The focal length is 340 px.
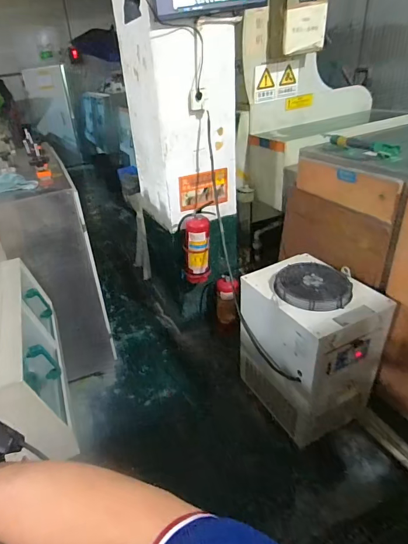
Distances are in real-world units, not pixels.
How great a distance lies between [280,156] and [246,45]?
2.163 ft

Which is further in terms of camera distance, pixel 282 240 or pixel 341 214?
pixel 282 240

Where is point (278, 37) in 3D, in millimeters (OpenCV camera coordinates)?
(398, -1317, 1926)

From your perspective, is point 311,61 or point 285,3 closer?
point 285,3

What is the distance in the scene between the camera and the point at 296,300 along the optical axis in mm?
1437

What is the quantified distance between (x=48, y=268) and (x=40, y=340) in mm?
466

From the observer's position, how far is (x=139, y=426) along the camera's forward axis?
1.881 meters

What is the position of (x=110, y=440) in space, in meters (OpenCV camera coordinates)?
(-0.524, 0.909, 1.837)

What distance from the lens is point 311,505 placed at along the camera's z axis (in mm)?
1552

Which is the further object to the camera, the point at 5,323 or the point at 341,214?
the point at 341,214

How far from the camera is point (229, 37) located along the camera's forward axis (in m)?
1.595

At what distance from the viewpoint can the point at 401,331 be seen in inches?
61.90

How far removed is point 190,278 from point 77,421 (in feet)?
3.369

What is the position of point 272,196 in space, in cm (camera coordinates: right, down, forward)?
(40.2, -48.0, 220.9)

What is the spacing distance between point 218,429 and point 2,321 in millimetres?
1253

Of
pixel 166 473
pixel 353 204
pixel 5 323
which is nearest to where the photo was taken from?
pixel 5 323

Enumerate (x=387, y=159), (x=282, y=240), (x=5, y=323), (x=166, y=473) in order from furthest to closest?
1. (x=282, y=240)
2. (x=166, y=473)
3. (x=387, y=159)
4. (x=5, y=323)

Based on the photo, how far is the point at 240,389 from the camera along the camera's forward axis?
1863mm

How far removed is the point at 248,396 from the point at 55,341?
1048mm

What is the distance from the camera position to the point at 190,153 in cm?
180.1

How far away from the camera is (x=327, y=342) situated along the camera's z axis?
132.3cm

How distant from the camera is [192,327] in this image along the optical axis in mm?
2362

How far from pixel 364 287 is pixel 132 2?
161.1 centimetres
